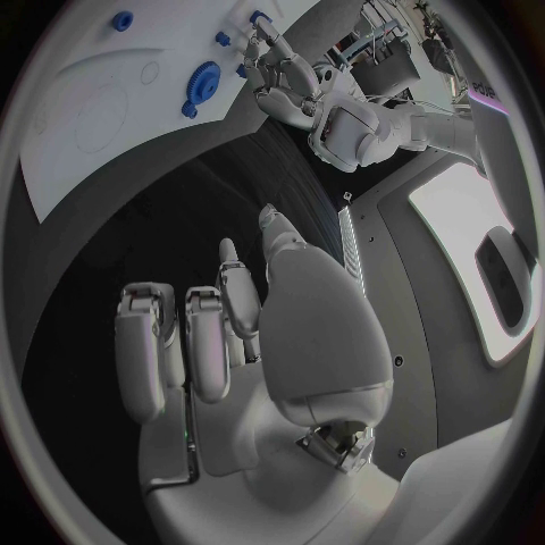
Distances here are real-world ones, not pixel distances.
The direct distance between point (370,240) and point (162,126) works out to 2.588 m.
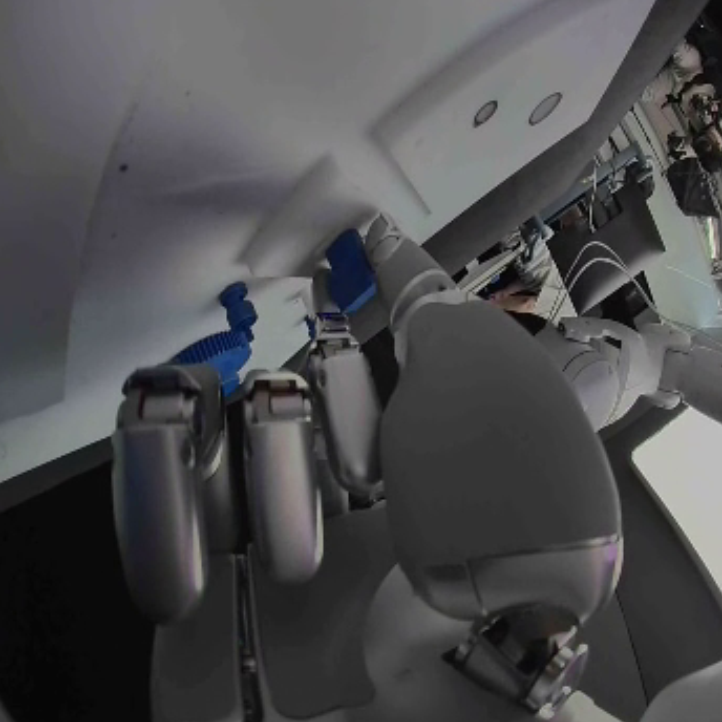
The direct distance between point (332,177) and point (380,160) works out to 0.027 m.
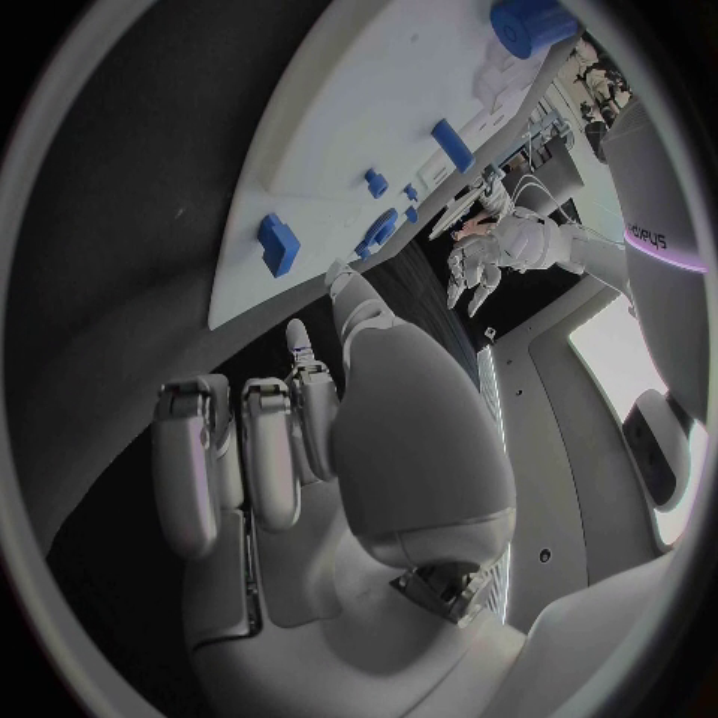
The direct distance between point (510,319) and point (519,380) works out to 1.044 m.
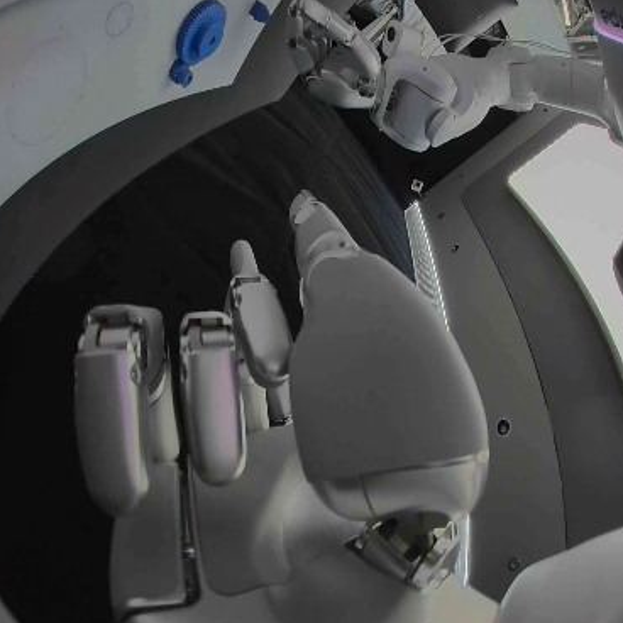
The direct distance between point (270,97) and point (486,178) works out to 2.674 m.
